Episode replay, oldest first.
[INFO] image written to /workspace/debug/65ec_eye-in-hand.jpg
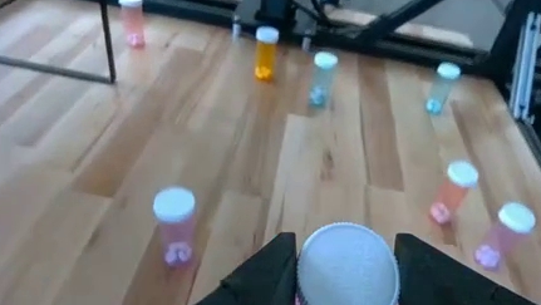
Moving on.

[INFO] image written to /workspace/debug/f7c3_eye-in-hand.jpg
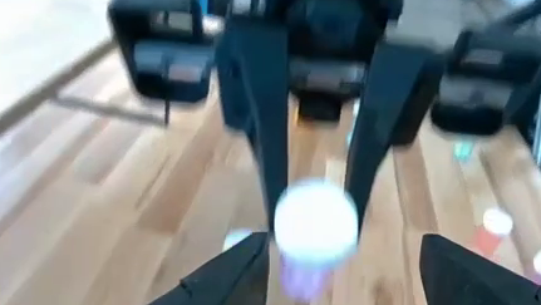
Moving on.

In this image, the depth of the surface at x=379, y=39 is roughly 7 inches.
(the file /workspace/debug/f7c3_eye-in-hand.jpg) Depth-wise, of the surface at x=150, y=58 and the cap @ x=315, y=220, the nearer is the cap @ x=315, y=220.
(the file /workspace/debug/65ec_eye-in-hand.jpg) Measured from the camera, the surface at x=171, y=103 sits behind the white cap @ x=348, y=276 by 15 inches.
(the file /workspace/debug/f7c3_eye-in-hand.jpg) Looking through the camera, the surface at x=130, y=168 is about 18 inches away.
